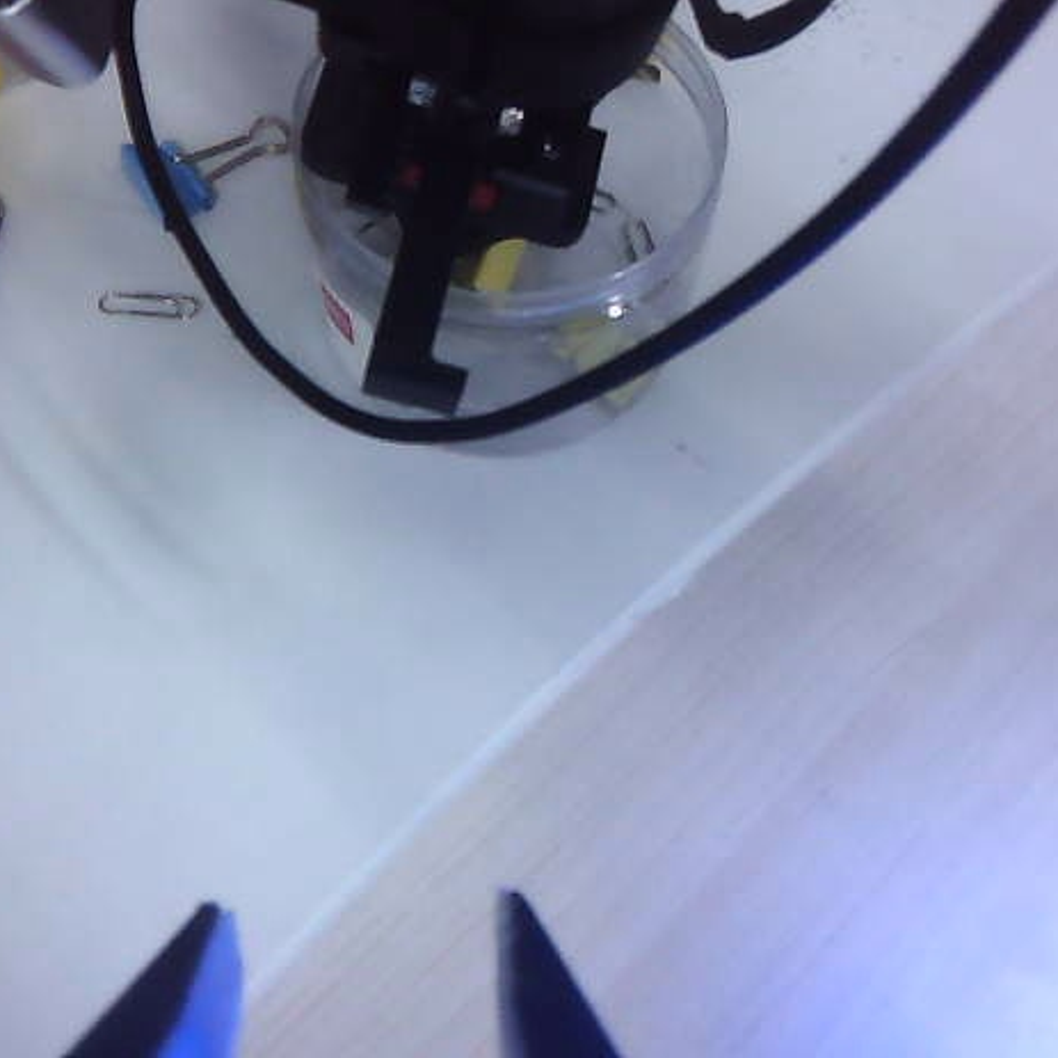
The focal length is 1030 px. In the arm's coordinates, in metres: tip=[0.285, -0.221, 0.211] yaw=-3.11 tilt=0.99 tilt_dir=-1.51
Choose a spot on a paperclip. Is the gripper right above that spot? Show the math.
Paperclip: pixel (154, 305)
Going straight down, the gripper lands at: (453, 1015)
Gap right in the image ≈ -0.086 m
Gap up in the image ≈ 0.175 m
Image right, in the arm's axes = (cos(yaw), sin(yaw)) = (cos(-3.11), sin(-3.11)) = (-1.000, -0.032)
Image up, in the arm's axes = (-sin(yaw), cos(yaw)) = (0.032, -1.000)
Move = gap right × image right + gap up × image up = -0.086 × (-1.000, -0.032) + 0.175 × (0.032, -1.000) = (0.092, -0.172) m
New position = tip + move = (0.285, -0.221) + (0.092, -0.172) = (0.377, -0.393) m
Length of the move = √(0.092² + (-0.172)²) = 0.195 m
Lined up (within 0.02 m)? 0.195 ≥ 0.02, so no
